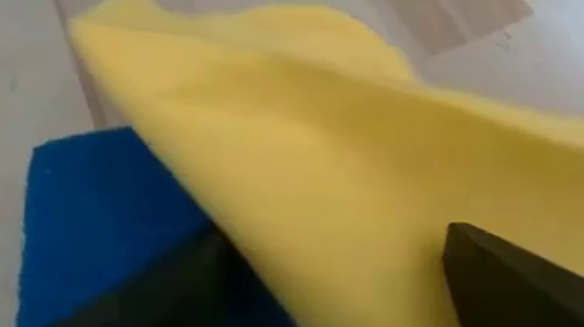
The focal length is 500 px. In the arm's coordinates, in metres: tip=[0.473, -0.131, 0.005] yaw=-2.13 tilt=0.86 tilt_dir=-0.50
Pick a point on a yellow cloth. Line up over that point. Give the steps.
Yellow cloth: pixel (332, 158)
Where the gripper would land: (345, 243)
Offset right in the image ≈ -0.002 m
Offset up in the image ≈ 0.018 m
Image right, in the arm's axes = (cos(yaw), sin(yaw)) = (cos(-2.13), sin(-2.13)) = (-0.531, -0.848)
Image up, in the arm's axes = (-sin(yaw), cos(yaw)) = (0.848, -0.531)
Move = offset right × image right + offset up × image up = -0.002 × (-0.531, -0.848) + 0.018 × (0.848, -0.531) = (0.016, -0.008) m
Goal = tip + move = (0.473, -0.131) + (0.016, -0.008) = (0.489, -0.139) m
Length of the move = √(0.016² + (-0.008)²) = 0.018 m
Lined up before moving (within 0.02 m)? 0.018 < 0.02, so yes
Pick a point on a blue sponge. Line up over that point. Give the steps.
Blue sponge: pixel (113, 212)
Where the gripper would land: (345, 243)
Offset right in the image ≈ -0.051 m
Offset up in the image ≈ 0.007 m
Image right, in the arm's axes = (cos(yaw), sin(yaw)) = (cos(-2.13), sin(-2.13)) = (-0.531, -0.848)
Image up, in the arm's axes = (-sin(yaw), cos(yaw)) = (0.848, -0.531)
Move = offset right × image right + offset up × image up = -0.051 × (-0.531, -0.848) + 0.007 × (0.848, -0.531) = (0.033, 0.040) m
Goal = tip + move = (0.473, -0.131) + (0.033, 0.040) = (0.506, -0.091) m
Length of the move = √(0.033² + 0.040²) = 0.052 m
Lined up before moving (within 0.02 m)? 0.052 ≥ 0.02, so no
